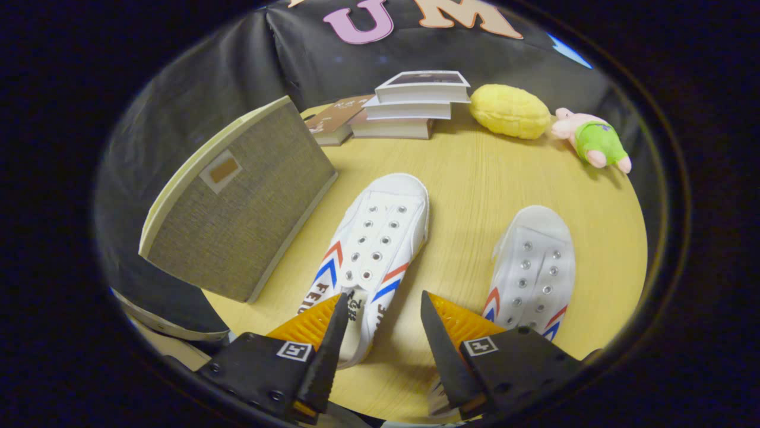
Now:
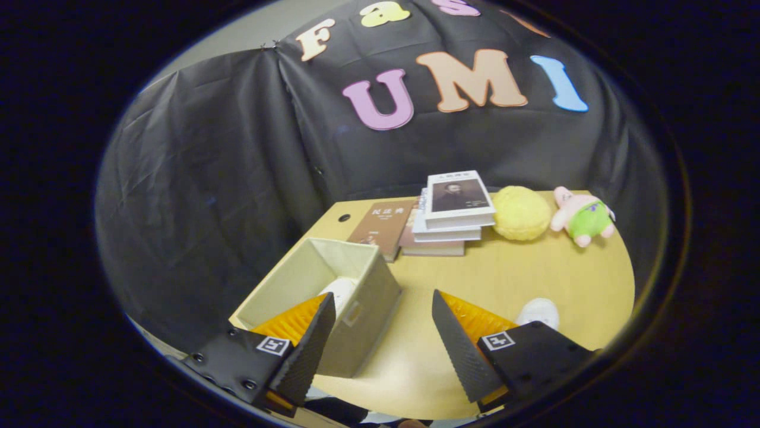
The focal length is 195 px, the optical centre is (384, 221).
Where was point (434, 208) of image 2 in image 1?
[393, 82]
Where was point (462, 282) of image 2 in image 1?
[419, 166]
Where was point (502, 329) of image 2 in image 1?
on the gripper
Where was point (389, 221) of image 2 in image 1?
[347, 109]
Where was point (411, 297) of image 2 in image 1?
[347, 181]
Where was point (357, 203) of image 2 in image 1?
[327, 105]
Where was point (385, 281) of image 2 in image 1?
[301, 145]
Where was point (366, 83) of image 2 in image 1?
[346, 9]
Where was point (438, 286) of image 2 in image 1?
[386, 169]
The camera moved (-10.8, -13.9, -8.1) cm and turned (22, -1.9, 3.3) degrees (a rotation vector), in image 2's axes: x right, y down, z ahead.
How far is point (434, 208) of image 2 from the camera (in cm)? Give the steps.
Match in image 1: (393, 82)
Lens distortion: too large to triangulate
Depth by eye ≈ 46.2 cm
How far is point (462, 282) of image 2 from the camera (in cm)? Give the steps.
Match in image 1: (419, 166)
Lens distortion: too large to triangulate
Depth by eye ≈ 38.3 cm
